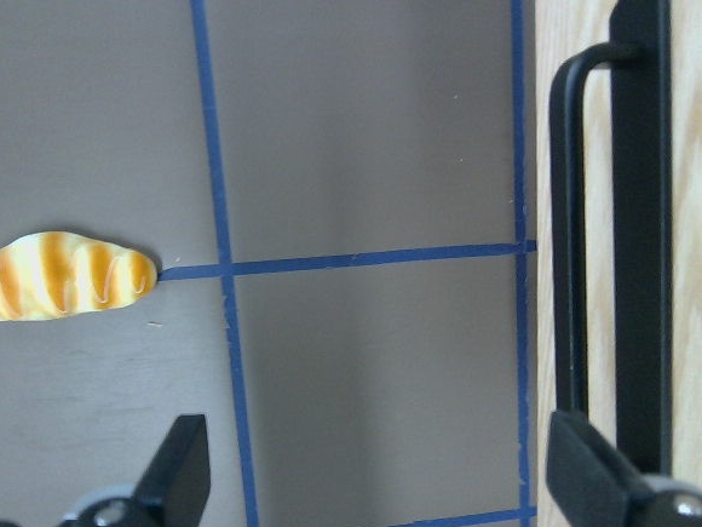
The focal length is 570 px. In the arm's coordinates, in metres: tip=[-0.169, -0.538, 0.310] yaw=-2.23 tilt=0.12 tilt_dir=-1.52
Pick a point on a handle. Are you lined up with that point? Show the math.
Handle: pixel (569, 242)
Where the gripper would land: (327, 289)
Offset right in the picture ≈ 0.084 m
Offset up in the picture ≈ 0.047 m
Picture right, in the arm's axes = (cos(yaw), sin(yaw)) = (cos(-2.23), sin(-2.23)) = (-0.612, -0.790)
Picture up, in the arm's axes = (-sin(yaw), cos(yaw)) = (0.790, -0.612)
Move = offset right * picture right + offset up * picture up = 0.084 * (-0.612, -0.790) + 0.047 * (0.790, -0.612) = (-0.014, -0.095) m
New position = tip + move = (-0.169, -0.538) + (-0.014, -0.095) = (-0.183, -0.633) m
Length of the move = sqrt((-0.014)^2 + (-0.095)^2) = 0.096 m
Lined up (within 0.02 m)? 0.096 >= 0.02, so no
